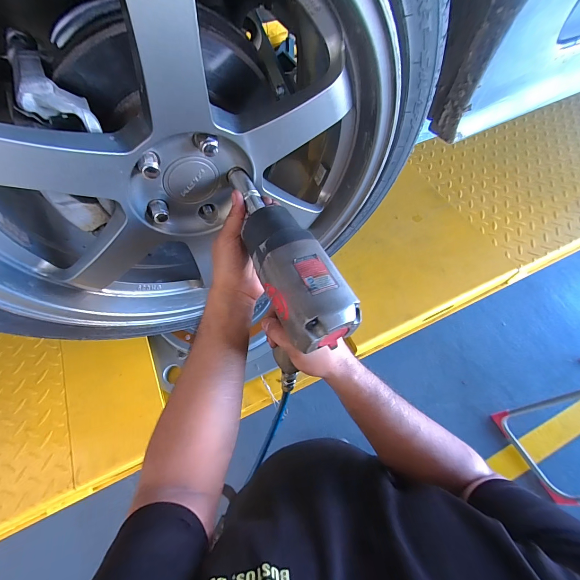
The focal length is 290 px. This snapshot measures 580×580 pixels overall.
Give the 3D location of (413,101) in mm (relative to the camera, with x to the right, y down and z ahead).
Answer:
(141, -215, 335)

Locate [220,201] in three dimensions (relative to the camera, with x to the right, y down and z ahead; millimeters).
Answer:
(-98, -124, 413)

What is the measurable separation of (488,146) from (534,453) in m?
1.431

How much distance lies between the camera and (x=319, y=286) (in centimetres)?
26.1

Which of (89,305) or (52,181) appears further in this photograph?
(89,305)

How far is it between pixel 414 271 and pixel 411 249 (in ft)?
0.223

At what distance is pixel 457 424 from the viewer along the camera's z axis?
148.2cm

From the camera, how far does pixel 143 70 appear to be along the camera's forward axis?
8.99 inches

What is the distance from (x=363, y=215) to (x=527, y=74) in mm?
294

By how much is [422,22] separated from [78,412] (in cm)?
76.2

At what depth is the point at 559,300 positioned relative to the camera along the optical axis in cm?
170.4

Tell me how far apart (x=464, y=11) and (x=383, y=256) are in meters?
0.440

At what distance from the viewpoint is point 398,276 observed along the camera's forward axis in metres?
0.687

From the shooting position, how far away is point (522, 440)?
55.36 inches

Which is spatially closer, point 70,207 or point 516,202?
point 70,207

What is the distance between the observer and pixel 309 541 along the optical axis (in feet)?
0.772

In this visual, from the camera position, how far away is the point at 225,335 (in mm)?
352

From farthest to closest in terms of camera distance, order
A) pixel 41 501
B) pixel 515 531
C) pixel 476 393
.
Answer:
pixel 476 393
pixel 41 501
pixel 515 531

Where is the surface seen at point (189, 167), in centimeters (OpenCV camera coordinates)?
(-11.9, -14.6, 35.0)

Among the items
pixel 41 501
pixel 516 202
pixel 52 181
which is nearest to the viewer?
pixel 52 181

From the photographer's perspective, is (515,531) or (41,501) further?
(41,501)

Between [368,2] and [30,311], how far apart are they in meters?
0.470

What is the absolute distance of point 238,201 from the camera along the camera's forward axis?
35.1 centimetres
